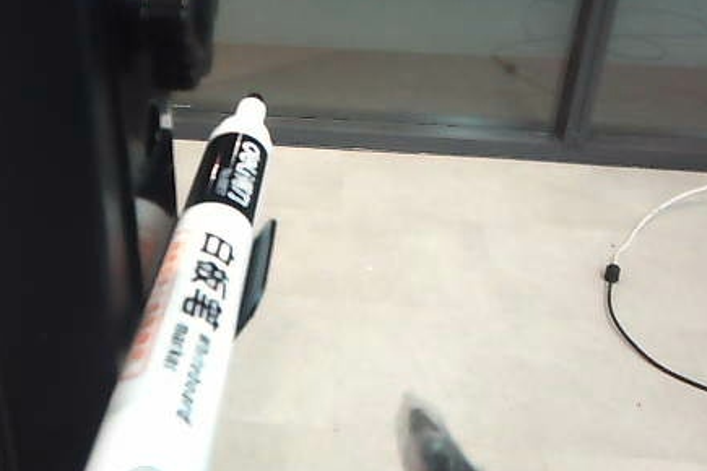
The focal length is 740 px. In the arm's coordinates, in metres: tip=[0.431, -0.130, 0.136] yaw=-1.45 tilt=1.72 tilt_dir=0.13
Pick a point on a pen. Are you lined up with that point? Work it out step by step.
Pen: at (189, 335)
Going straight down, the gripper lands at: (195, 423)
Error right in the picture ~ -0.003 m
Error up in the picture ~ 0.011 m
Picture right, in the arm's axes = (cos(yaw), sin(yaw)) = (cos(-1.45), sin(-1.45)) = (0.121, -0.993)
Picture up, in the arm's axes = (-sin(yaw), cos(yaw)) = (0.993, 0.121)
Move = error right * picture right + error up * picture up = -0.003 * (0.121, -0.993) + 0.011 * (0.993, 0.121) = (0.011, 0.004) m
Target = tip + move = (0.431, -0.130) + (0.011, 0.004) = (0.442, -0.126) m
Distance to move = sqrt(0.011**2 + 0.004**2) = 0.012 m
Lined up (within 0.02 m)? 0.012 < 0.02, so yes
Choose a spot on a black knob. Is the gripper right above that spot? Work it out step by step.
Black knob: at (173, 5)
Going straight down, the gripper lands at: (195, 423)
Error right in the picture ~ -0.004 m
Error up in the picture ~ 0.015 m
Picture right, in the arm's axes = (cos(yaw), sin(yaw)) = (cos(-1.45), sin(-1.45)) = (0.121, -0.993)
Picture up, in the arm's axes = (-sin(yaw), cos(yaw)) = (0.993, 0.121)
Move = error right * picture right + error up * picture up = -0.004 * (0.121, -0.993) + 0.015 * (0.993, 0.121) = (0.014, 0.006) m
Target = tip + move = (0.431, -0.130) + (0.014, 0.006) = (0.445, -0.124) m
Distance to move = sqrt(0.014**2 + 0.006**2) = 0.015 m
Lined up (within 0.02 m)? 0.015 < 0.02, so yes
